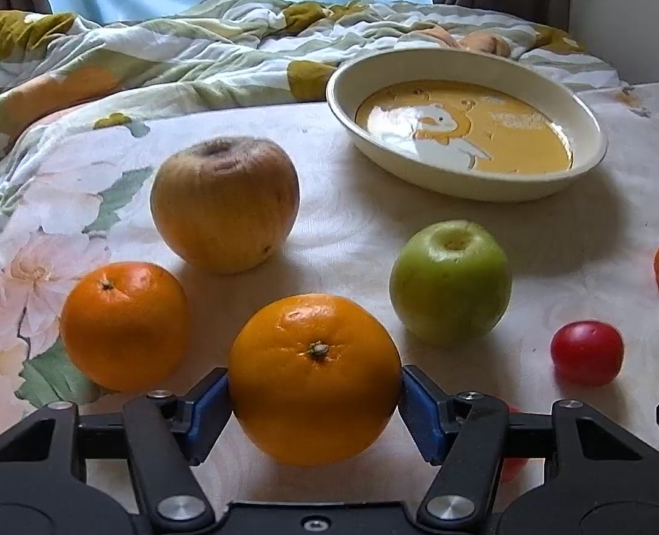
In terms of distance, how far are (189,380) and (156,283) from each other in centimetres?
4.5

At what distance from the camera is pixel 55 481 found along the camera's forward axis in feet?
0.196

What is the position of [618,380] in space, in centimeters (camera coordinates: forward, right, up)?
(17.9, 13.6, -5.3)

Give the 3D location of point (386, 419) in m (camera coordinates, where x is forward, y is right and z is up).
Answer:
(0.135, 0.018, -0.047)

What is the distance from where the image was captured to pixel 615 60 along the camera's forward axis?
1.004 meters

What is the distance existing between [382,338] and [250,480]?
7.7 centimetres

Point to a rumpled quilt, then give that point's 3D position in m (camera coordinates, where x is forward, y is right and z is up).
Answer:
(10, 91), at (0.689, -0.627, 0.352)

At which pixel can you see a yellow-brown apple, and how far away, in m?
(224, 204), 0.189 m

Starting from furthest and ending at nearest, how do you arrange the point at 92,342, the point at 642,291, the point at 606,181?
the point at 606,181
the point at 642,291
the point at 92,342

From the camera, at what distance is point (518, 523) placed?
0.055 metres

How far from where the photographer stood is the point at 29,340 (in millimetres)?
199

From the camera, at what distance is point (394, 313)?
21.0 cm

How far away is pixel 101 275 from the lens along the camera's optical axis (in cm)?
17.1

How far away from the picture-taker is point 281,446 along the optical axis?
0.132m

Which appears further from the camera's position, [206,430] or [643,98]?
[643,98]

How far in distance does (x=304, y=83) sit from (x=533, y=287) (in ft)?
1.937

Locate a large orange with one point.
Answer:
(315, 378)

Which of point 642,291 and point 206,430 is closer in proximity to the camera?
point 206,430

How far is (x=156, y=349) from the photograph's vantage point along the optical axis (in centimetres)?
16.6

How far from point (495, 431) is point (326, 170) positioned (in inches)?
8.86
